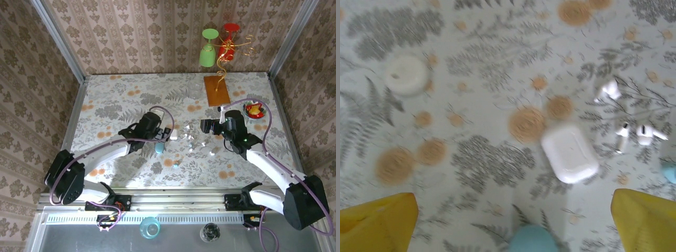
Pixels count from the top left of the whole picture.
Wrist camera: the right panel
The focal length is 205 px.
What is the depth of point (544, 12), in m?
0.28
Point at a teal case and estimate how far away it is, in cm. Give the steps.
Location: (532, 240)
Edges: (511, 238), (553, 238)
Apparent size = 553 - 511 = 42 px
Physical size: about 3.7 cm
Distance = focal length * physical size / apparent size = 205 * 3.7 / 42 = 18.1 cm
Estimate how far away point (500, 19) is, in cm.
27.4
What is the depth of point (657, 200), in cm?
7.5
